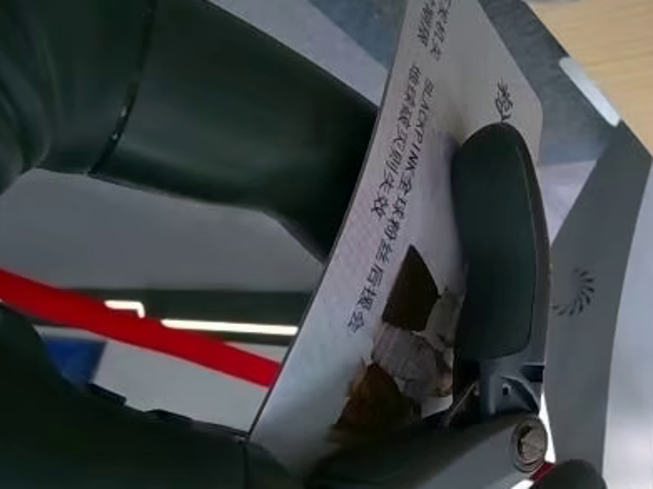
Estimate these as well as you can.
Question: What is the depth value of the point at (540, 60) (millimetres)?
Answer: 1454 millimetres

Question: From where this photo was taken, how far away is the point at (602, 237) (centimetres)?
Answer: 122.3 centimetres

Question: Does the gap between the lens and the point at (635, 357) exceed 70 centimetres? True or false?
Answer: true

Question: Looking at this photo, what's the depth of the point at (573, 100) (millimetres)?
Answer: 1557 millimetres

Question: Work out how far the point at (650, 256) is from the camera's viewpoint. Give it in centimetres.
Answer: 123.1 centimetres

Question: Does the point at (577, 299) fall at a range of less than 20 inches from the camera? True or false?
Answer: false

